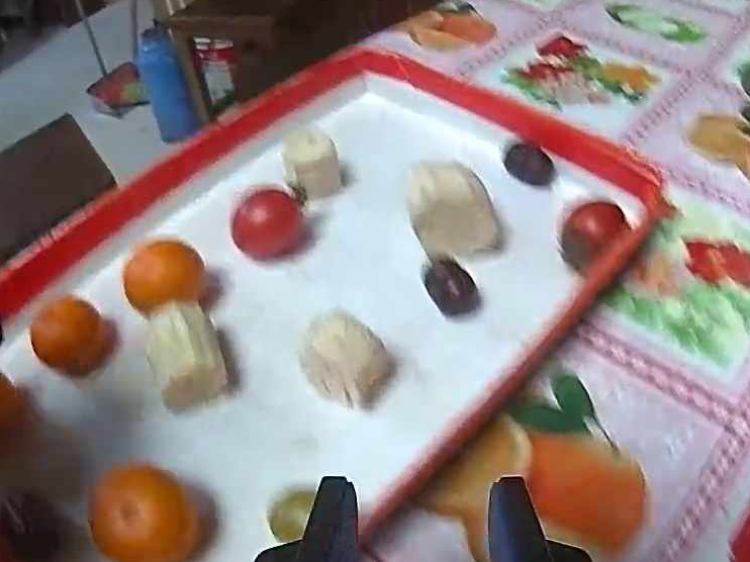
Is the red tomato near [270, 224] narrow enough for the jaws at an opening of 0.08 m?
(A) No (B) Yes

B

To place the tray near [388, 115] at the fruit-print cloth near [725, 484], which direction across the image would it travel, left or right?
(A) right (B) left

A

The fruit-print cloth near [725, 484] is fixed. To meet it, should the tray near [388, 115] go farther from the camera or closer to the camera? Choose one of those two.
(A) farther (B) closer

B

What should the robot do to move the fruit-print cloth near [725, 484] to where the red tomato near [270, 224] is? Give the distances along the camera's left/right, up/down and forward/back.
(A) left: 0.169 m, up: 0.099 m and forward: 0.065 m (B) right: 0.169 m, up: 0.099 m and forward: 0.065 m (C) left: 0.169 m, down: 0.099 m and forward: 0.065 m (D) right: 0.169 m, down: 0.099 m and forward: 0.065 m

A

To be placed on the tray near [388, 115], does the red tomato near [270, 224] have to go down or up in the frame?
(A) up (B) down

A

